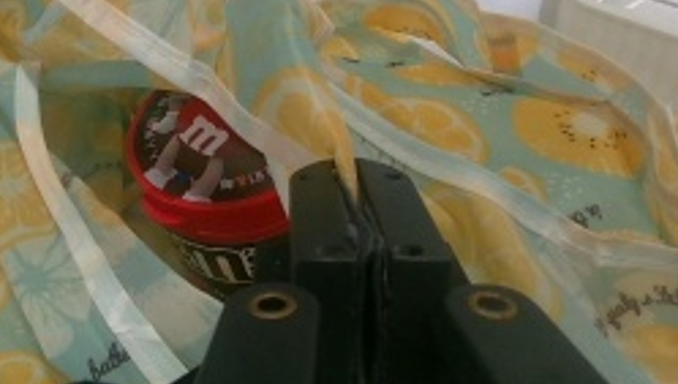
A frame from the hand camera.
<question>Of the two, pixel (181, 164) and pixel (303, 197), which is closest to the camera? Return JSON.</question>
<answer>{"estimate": "pixel (303, 197)"}</answer>
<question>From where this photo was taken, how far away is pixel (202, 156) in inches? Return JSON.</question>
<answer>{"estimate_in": 6.2}</answer>
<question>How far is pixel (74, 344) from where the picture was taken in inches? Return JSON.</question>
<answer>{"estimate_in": 5.7}</answer>
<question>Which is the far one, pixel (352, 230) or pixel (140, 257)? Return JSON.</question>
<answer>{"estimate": "pixel (140, 257)"}</answer>
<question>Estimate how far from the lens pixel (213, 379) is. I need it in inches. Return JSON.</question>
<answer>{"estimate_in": 2.3}</answer>
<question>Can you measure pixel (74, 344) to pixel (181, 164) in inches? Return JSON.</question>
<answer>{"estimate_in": 2.1}</answer>
